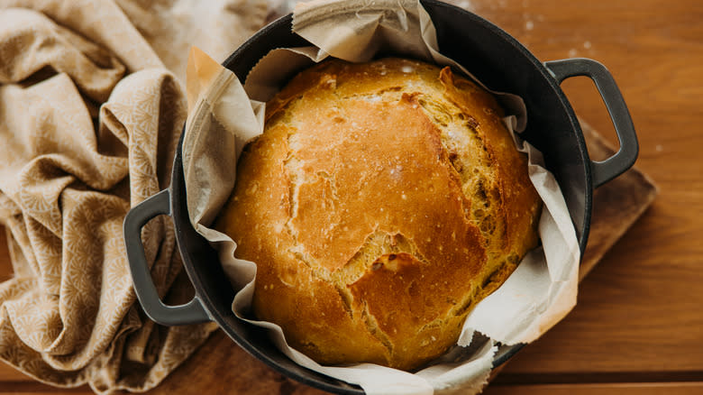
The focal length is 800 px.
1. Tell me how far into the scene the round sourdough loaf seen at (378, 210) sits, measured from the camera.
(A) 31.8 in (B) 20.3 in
(B) 20.3 in
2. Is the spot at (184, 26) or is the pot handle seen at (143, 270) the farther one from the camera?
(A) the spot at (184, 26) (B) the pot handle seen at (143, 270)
(A) the spot at (184, 26)
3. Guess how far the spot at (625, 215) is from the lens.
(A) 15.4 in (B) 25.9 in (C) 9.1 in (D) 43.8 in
(B) 25.9 in
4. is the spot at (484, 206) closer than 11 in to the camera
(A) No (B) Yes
(A) No
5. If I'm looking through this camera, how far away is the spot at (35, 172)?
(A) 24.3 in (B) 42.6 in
(A) 24.3 in
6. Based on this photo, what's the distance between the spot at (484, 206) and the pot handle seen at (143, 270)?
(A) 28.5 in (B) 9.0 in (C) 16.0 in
(B) 9.0 in
